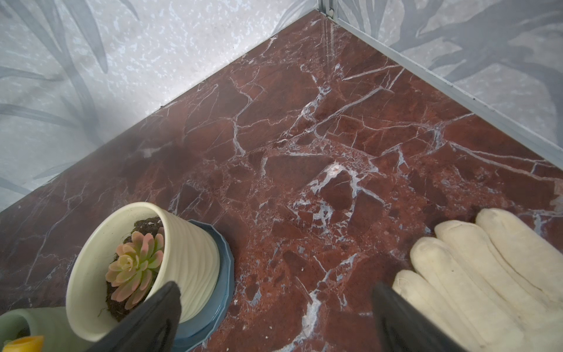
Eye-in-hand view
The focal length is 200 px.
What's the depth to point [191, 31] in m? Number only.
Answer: 0.396
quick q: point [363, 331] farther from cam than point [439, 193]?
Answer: Nope
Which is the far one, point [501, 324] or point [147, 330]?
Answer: point [501, 324]
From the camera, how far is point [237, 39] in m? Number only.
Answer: 0.440
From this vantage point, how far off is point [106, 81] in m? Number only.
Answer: 0.391
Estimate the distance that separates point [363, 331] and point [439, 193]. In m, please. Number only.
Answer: 0.155
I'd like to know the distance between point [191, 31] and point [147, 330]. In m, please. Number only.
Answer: 0.475
